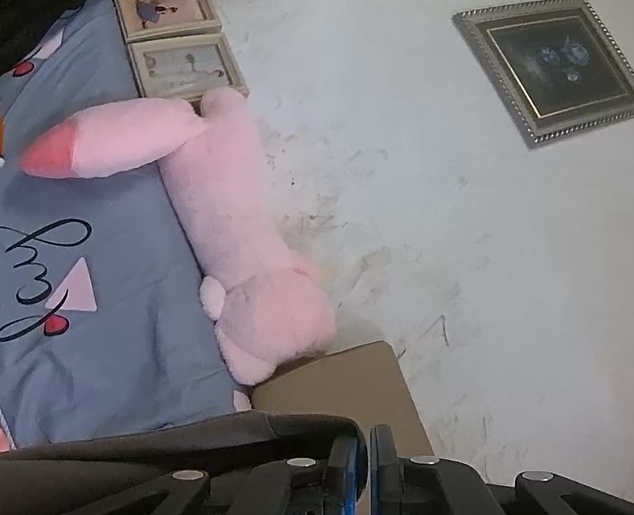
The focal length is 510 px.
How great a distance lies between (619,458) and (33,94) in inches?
61.29

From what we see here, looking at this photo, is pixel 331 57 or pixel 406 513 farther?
pixel 331 57

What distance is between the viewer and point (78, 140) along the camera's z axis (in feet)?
2.717

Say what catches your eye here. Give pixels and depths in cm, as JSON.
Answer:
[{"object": "pink plush toy", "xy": [243, 221], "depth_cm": 98.6}, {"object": "white wall", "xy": [509, 248], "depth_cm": 112.7}]

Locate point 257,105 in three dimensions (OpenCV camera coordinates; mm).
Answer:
(-144, -360, 1187)

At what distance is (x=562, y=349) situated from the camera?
1.070m

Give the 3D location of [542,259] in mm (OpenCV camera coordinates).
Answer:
(521, -4, 1124)

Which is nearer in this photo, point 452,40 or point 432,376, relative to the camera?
point 432,376

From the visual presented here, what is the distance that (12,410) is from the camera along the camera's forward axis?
2.476ft

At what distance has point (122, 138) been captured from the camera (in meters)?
0.873

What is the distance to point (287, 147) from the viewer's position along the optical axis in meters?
1.164

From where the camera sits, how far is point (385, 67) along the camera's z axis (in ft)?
4.045

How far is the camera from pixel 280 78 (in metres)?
1.208

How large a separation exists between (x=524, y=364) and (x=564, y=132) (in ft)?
2.042

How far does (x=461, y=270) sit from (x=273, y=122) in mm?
546

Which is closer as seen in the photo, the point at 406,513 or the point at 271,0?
the point at 406,513

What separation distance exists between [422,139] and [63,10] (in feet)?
2.985

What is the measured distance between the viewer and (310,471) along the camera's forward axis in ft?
0.310
